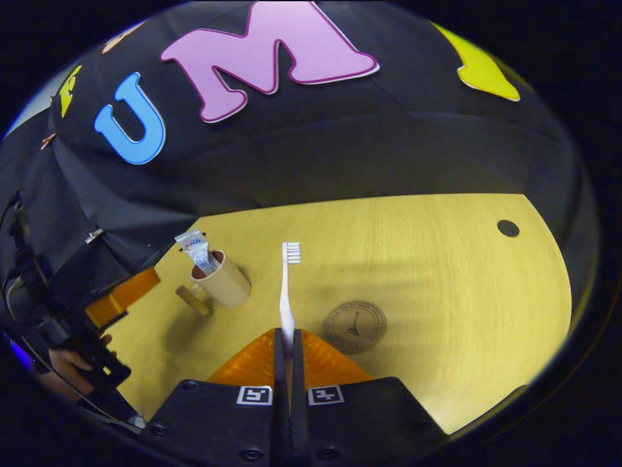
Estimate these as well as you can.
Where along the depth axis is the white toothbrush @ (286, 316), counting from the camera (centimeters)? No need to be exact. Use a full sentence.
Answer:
Seen from the camera, the white toothbrush @ (286, 316) lies at a depth of 14 centimeters.
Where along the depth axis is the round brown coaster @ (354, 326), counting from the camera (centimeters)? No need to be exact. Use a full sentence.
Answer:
Seen from the camera, the round brown coaster @ (354, 326) lies at a depth of 26 centimeters.
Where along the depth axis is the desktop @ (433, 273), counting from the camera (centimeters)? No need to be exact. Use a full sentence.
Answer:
Seen from the camera, the desktop @ (433, 273) lies at a depth of 29 centimeters.
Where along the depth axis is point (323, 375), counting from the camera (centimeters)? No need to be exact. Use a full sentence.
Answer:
Seen from the camera, point (323, 375) lies at a depth of 7 centimeters.
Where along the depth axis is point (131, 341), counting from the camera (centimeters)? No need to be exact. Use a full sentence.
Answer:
Seen from the camera, point (131, 341) lies at a depth of 31 centimeters.
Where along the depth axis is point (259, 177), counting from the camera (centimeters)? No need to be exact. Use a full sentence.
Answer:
Seen from the camera, point (259, 177) lies at a depth of 50 centimeters.
